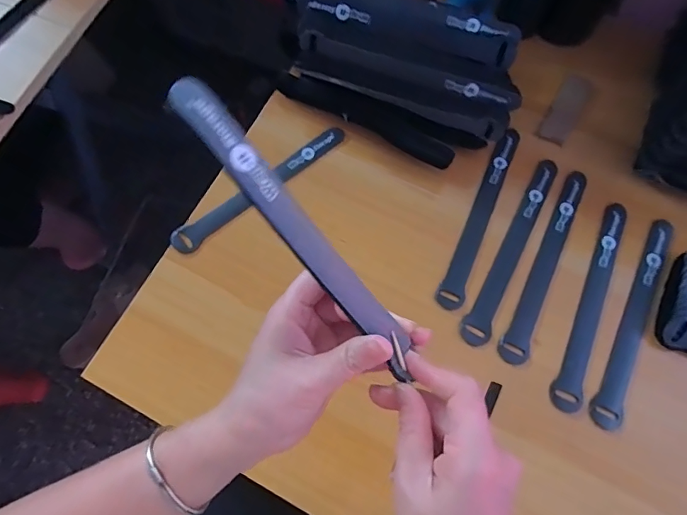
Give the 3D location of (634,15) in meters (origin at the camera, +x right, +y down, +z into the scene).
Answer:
(0.353, -0.294, 0.527)

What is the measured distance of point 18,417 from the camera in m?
0.913

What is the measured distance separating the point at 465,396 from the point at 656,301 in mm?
277

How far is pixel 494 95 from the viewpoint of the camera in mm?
386

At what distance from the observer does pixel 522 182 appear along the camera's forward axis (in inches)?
17.00

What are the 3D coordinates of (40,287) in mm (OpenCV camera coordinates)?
(-613, 61, 876)

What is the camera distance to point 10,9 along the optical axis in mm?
478

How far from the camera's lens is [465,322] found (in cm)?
38.3

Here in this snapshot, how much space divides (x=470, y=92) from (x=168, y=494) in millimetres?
384

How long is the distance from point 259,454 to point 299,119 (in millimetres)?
352

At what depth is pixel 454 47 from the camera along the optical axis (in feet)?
1.358

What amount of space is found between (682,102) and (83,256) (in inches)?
36.45

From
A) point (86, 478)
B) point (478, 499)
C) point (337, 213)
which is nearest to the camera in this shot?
point (478, 499)

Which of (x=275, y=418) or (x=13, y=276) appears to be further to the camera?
(x=13, y=276)

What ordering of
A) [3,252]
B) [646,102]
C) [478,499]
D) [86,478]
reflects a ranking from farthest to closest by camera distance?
[3,252]
[646,102]
[86,478]
[478,499]

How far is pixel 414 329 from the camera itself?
262mm

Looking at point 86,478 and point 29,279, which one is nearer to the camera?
point 86,478

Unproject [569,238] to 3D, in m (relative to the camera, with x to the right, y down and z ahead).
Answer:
(0.214, -0.018, 0.411)

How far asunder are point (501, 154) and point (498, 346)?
0.196 meters

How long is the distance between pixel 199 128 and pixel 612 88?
1.575 ft

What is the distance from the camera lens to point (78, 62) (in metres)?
0.660

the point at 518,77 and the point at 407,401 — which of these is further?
the point at 518,77

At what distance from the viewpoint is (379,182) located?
0.435m
